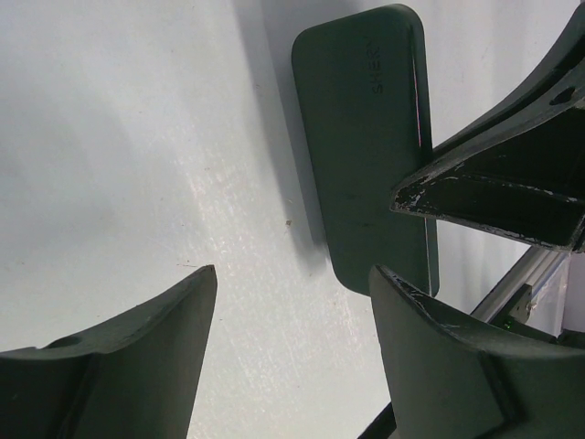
> Checking: how far is pixel column 345, row 20 from my camera right now? Report lengths in metres. Round it. Reply in plain English.
The depth is 0.17 m.
> Tell me the distance from the viewpoint to pixel column 124, row 241. Report lengths in metres. Round it. Reply in plain English.
Depth: 0.17 m.
> More than 0.1 m between the camera and pixel column 242, row 326?
Yes.
> What's the distance to pixel column 110, row 89 from the camera position? Report lengths in metres. Round it. Reply in plain English.
0.16 m, roughly.
> is pixel column 488, row 47 nearer to camera compared to pixel column 338, row 90
No.
